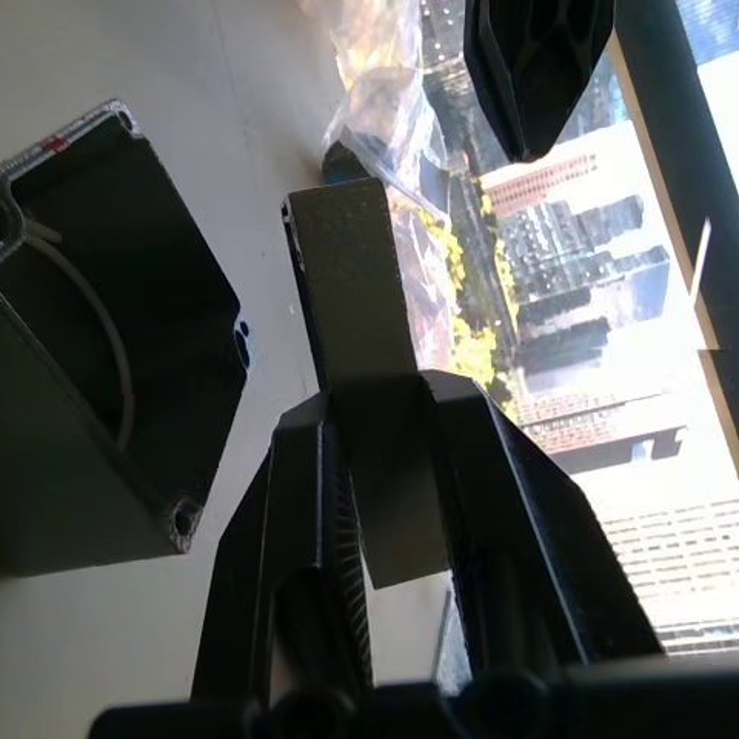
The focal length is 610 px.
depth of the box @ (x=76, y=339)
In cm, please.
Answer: Maybe 14.8 cm.
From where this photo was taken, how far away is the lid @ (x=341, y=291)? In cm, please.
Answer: It's roughly 9.4 cm from the lens.
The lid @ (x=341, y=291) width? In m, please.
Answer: Looks like 0.015 m.
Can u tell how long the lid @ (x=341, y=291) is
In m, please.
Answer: It's 0.065 m long.
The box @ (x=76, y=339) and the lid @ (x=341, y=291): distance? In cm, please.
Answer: About 8.1 cm.
